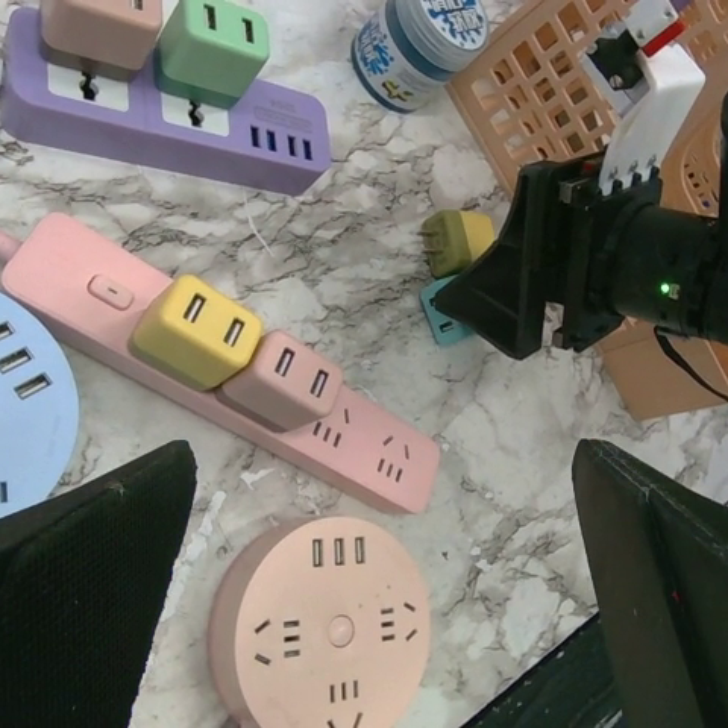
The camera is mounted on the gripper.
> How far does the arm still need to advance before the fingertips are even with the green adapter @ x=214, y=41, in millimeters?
218 mm in the pointing direction.
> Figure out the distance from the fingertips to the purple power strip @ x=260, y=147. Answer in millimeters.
I'd put it at 251 mm.
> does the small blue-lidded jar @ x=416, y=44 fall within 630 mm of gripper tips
yes
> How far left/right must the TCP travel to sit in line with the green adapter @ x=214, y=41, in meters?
0.080 m left to line up with the green adapter @ x=214, y=41.
